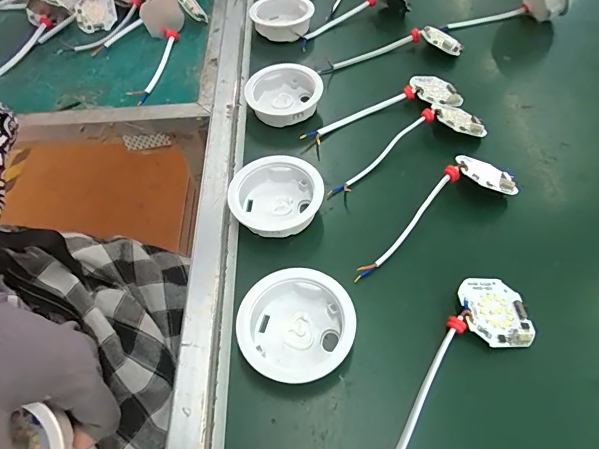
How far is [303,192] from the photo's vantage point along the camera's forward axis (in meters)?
0.343

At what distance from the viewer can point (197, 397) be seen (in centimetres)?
24.5

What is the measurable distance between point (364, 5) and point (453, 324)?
0.408 metres

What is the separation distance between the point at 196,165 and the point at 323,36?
0.217m

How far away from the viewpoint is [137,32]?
0.500 metres

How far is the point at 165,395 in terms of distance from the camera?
0.371 m

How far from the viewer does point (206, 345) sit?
26.4 cm

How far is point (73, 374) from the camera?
0.790 ft

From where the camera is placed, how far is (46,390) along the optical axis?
23.0 cm

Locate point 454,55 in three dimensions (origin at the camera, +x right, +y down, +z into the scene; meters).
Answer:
(0.169, -0.184, 0.453)

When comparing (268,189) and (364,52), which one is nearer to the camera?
(268,189)

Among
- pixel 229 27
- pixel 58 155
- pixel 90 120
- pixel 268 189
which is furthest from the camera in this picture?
pixel 58 155

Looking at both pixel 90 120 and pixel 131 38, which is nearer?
pixel 90 120

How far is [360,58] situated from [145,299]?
33.8 centimetres

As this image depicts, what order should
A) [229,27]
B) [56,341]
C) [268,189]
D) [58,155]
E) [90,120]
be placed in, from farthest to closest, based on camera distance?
[58,155] > [229,27] > [90,120] > [268,189] > [56,341]

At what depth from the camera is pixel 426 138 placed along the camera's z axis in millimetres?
375

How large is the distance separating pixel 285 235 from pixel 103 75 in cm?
32.3

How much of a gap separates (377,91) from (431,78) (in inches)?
2.32

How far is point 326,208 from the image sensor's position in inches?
13.37

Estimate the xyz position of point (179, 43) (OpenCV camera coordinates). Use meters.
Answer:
(-0.144, -0.217, 0.500)

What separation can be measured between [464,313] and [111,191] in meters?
1.323

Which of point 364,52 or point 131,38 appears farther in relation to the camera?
point 131,38

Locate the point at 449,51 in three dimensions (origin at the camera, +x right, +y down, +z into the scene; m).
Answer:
(0.163, -0.188, 0.451)
